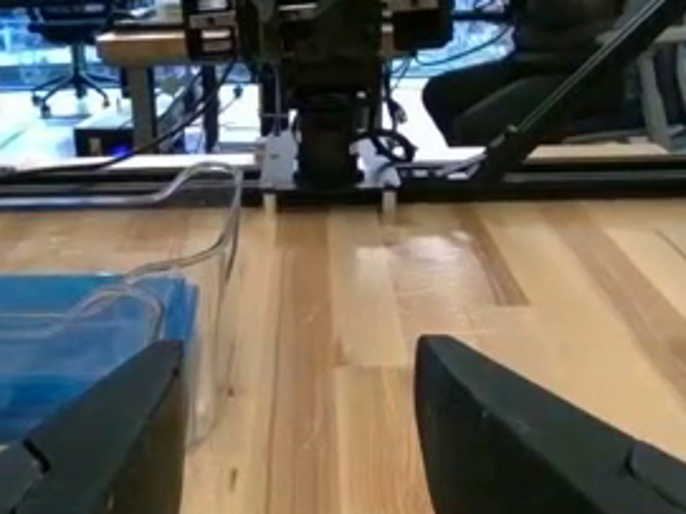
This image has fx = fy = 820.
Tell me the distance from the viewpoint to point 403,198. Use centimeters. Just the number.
79.8
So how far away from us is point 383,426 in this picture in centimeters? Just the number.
44.2
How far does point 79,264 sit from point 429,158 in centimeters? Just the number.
39.2
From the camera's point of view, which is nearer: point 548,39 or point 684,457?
point 684,457
